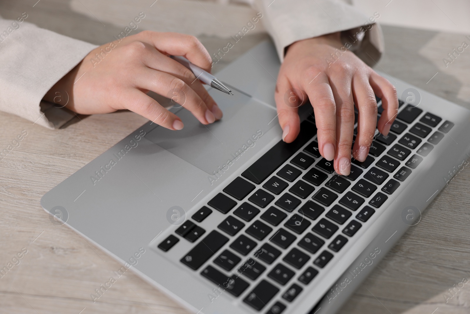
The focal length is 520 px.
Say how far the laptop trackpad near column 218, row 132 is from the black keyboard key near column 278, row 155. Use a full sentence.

The black keyboard key near column 278, row 155 lies at a distance from the laptop trackpad near column 218, row 132 of about 2.4 in.

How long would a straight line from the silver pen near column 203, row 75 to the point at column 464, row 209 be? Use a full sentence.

The silver pen near column 203, row 75 and the point at column 464, row 209 sit about 10.2 in from each other.

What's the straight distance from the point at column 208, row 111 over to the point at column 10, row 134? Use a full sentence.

A string stretched from the point at column 208, row 111 to the point at column 10, row 134 would measure 7.3 in.

